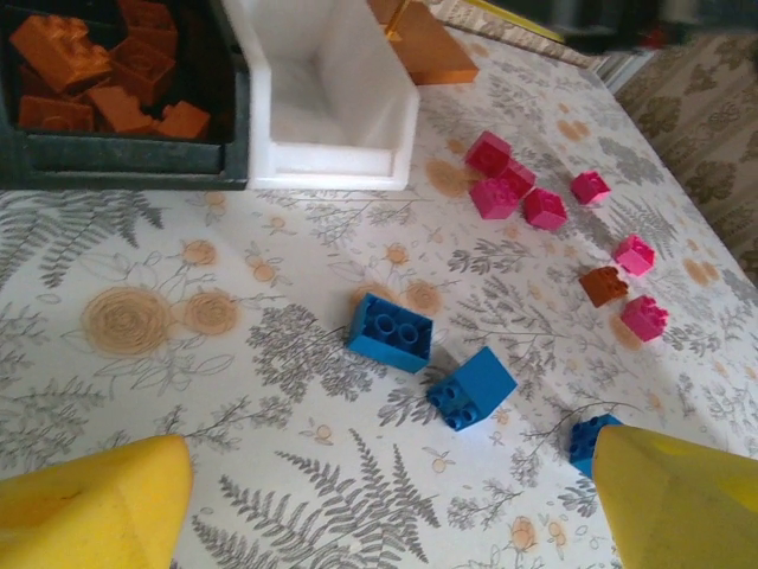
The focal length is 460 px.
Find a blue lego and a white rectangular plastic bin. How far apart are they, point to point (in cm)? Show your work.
Blue lego: pixel (469, 394), depth ≈ 26.9 cm
White rectangular plastic bin: pixel (335, 95), depth ≈ 39.2 cm
Difference across the image ≈ 24.2 cm
Depth difference = 39.2 - 26.9 = 12.3 cm
Total distance = √(difference across the image² + depth difference²) = √(24.2² + 12.3²) = 27.1 cm
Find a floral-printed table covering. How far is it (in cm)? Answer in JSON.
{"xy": [187, 314], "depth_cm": 24.9}
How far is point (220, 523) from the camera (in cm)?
20.7
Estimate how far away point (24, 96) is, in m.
0.237
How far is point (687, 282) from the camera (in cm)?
53.9
